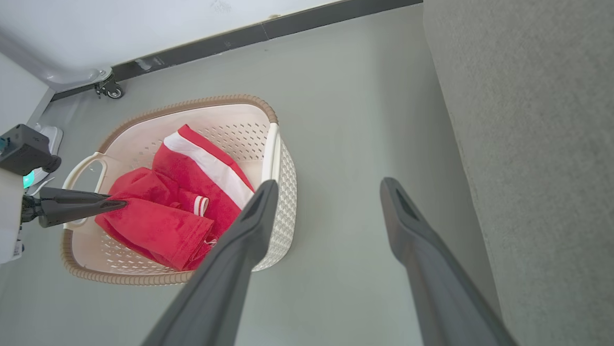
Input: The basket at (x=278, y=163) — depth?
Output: 28.0 cm.
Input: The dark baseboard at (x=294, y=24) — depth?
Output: 61.0 cm.
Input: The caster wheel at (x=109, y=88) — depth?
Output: 68.6 cm.
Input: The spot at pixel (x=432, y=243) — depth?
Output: 7.3 cm.
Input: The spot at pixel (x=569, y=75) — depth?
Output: 11.5 cm.
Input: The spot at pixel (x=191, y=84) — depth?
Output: 65.5 cm.
